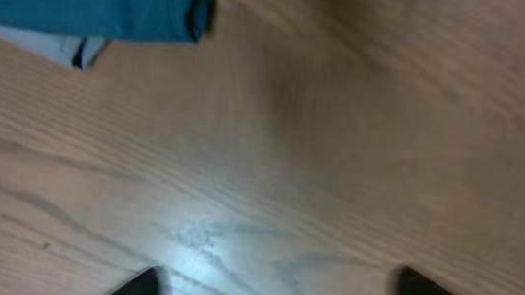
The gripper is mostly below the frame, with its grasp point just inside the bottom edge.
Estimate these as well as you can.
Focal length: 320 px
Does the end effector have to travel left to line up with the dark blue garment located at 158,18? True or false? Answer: True.
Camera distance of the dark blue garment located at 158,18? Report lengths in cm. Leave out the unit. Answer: 24
